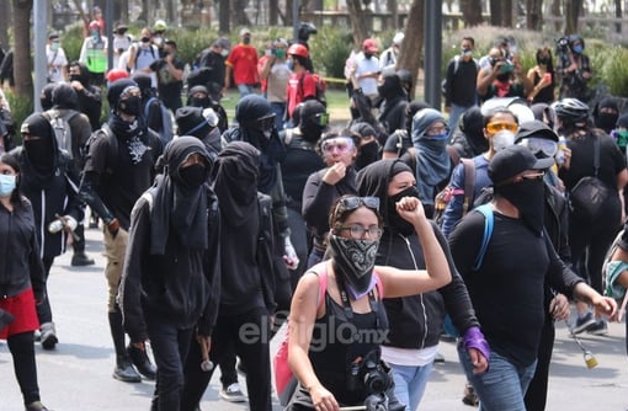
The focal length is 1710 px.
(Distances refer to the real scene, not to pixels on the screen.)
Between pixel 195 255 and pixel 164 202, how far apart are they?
36cm

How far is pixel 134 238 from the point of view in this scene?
867cm

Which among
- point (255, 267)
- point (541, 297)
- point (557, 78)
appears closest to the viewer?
point (541, 297)

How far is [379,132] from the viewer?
51.9ft

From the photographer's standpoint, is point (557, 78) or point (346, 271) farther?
point (557, 78)

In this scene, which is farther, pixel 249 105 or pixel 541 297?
pixel 249 105

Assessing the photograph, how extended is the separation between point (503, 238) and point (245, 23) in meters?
62.3

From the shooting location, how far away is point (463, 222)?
7.66m

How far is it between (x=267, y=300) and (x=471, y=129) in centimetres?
490

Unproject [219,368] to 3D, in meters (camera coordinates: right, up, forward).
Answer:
(-0.65, -1.12, 11.73)

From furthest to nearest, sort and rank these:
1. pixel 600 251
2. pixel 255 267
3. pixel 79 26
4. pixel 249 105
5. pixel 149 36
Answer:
pixel 79 26, pixel 149 36, pixel 600 251, pixel 249 105, pixel 255 267

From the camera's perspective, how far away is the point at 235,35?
52.8m

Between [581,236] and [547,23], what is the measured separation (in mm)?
48466

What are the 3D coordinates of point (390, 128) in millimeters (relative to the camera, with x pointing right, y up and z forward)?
(739, 740, 16515)

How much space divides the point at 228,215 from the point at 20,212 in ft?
5.05

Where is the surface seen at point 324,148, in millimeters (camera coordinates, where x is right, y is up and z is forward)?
(67, 370, 11083)

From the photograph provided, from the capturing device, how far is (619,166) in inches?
535

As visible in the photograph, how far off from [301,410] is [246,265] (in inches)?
125

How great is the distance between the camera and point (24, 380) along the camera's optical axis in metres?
9.95

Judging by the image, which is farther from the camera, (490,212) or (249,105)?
(249,105)

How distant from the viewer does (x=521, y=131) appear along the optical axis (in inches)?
354

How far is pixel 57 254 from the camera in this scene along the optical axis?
12739 millimetres

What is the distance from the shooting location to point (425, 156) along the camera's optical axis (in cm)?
1301
